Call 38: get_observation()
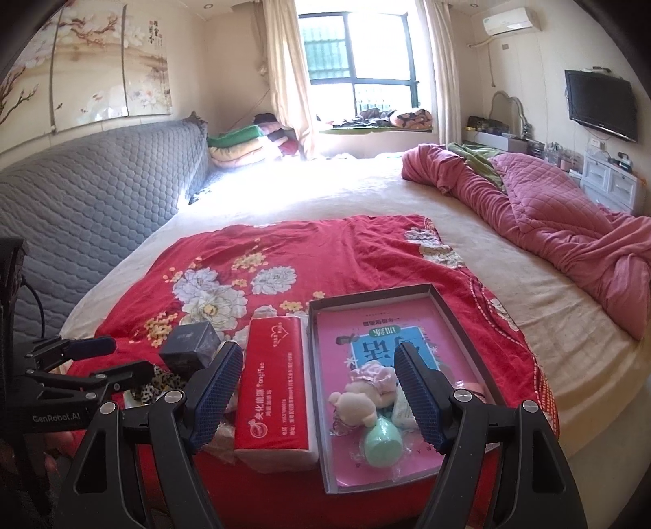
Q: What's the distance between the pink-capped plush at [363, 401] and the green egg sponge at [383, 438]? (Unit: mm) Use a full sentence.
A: The pink-capped plush at [363, 401] and the green egg sponge at [383, 438] sit about 49 millimetres from each other.
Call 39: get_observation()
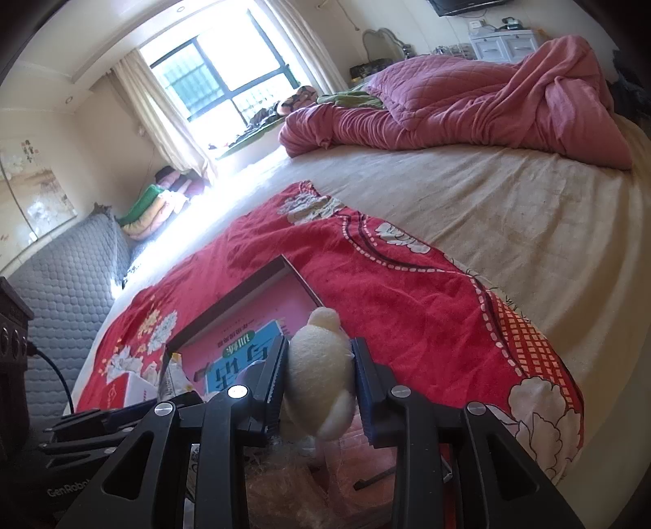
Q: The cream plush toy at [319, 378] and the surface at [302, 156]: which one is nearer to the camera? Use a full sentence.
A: Checking the cream plush toy at [319, 378] against the surface at [302, 156], the one with less depth is the cream plush toy at [319, 378].
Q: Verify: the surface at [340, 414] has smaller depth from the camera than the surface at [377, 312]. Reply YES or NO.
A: YES
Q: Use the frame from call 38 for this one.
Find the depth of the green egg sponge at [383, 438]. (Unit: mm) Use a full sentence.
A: The distance from the camera to the green egg sponge at [383, 438] is 211 millimetres.
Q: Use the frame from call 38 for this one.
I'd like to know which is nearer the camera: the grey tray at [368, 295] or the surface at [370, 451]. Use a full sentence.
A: Of the surface at [370, 451] and the grey tray at [368, 295], the one nearer the lens is the surface at [370, 451].
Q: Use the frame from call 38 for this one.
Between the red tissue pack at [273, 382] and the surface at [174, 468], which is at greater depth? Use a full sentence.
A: Between the red tissue pack at [273, 382] and the surface at [174, 468], the one lying at greater depth is the red tissue pack at [273, 382].
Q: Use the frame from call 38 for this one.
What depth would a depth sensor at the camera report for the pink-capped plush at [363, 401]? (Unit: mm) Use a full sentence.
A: The pink-capped plush at [363, 401] has a depth from the camera of 248 millimetres.
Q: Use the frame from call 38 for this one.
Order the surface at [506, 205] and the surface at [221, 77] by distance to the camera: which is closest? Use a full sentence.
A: For the surface at [506, 205] versus the surface at [221, 77], closer to the camera is the surface at [506, 205].
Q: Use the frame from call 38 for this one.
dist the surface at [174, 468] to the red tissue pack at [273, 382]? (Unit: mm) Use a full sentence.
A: The actual distance between the surface at [174, 468] and the red tissue pack at [273, 382] is close to 202 millimetres.
